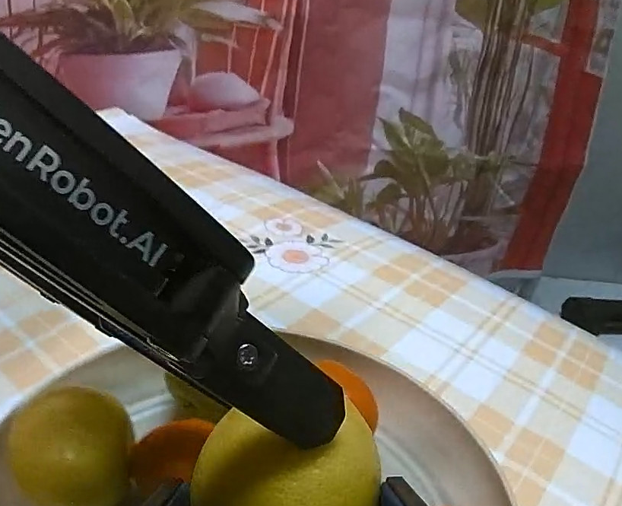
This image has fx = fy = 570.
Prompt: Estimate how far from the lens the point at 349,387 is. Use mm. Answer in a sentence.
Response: The scene depth at the point at 349,387 is 209 millimetres.

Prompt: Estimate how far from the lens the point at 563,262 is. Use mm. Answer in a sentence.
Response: The scene depth at the point at 563,262 is 1348 millimetres.

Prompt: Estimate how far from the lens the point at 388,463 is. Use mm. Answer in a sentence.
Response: The scene depth at the point at 388,463 is 215 millimetres.

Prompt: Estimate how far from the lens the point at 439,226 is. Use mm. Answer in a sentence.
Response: The scene depth at the point at 439,226 is 852 millimetres.

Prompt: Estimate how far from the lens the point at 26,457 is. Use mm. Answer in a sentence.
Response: The scene depth at the point at 26,457 is 162 millimetres.

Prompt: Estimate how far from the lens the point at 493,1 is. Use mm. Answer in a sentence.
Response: The scene depth at the point at 493,1 is 692 millimetres.

